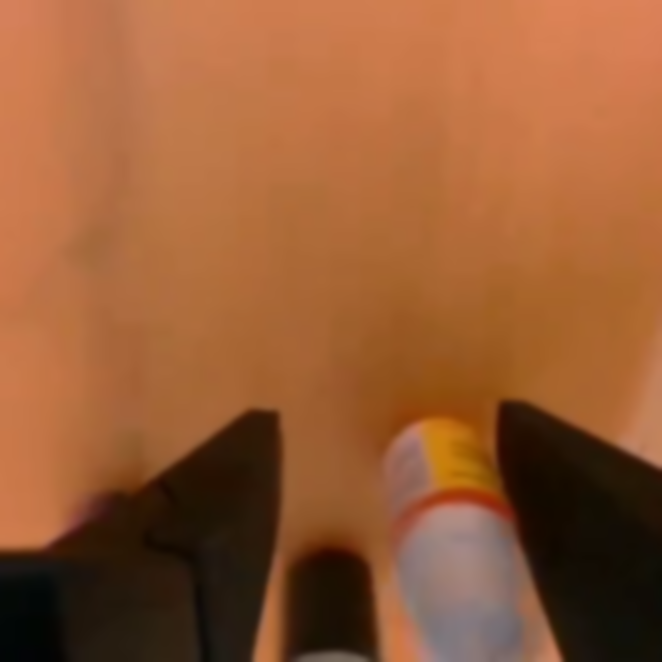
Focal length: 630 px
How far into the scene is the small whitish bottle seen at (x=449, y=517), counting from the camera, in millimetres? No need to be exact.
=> 79 mm
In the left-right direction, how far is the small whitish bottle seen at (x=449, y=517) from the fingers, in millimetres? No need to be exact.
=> right: 4 mm
